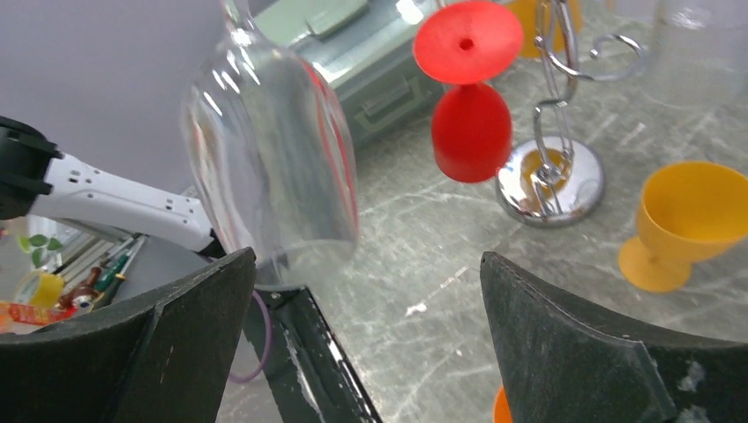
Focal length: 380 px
Q: Please say distance from gripper finger tip until the yellow cup located at (x=691, y=215). (Unit: cm) A rough figure will do.
A: 39
